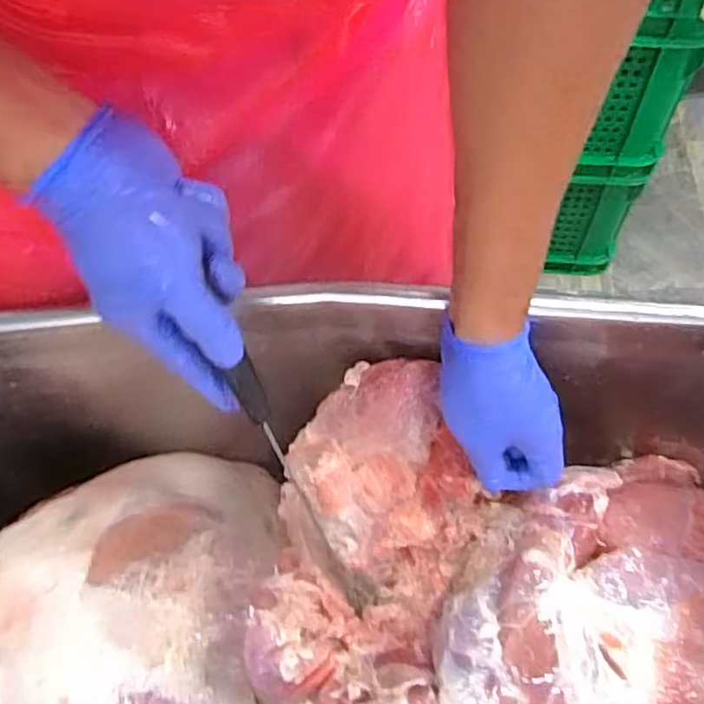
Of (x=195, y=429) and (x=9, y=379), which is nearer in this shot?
(x=9, y=379)

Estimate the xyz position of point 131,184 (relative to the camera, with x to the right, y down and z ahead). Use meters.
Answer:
(-0.108, -0.082, 0.334)

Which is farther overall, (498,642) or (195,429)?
(195,429)

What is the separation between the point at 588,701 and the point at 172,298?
0.34 meters

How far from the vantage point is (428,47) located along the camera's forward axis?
1.590 ft

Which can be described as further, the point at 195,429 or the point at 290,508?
the point at 195,429

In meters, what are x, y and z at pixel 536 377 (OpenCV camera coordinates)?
(0.117, 0.016, 0.430)

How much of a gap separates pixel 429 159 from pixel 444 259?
11.8 centimetres

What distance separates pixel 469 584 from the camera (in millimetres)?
467

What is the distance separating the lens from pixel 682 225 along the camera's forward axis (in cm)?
134.1

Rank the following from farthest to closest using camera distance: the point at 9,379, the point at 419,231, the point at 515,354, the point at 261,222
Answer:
the point at 419,231, the point at 9,379, the point at 261,222, the point at 515,354

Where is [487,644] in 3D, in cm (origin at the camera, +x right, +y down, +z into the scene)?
(8.3, 17.9, 41.9)

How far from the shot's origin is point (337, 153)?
48.2 centimetres

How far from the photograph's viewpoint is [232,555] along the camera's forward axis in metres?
0.53

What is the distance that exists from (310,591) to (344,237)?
0.853ft

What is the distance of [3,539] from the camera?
1.800 feet

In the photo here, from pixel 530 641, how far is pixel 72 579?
318 millimetres

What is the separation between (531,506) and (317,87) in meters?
0.33

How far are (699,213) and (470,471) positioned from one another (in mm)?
1135

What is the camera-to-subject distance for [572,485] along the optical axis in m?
0.50

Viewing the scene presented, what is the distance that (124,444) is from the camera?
64.6 centimetres

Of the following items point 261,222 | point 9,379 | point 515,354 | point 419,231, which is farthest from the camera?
point 419,231

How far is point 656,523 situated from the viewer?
0.48 meters
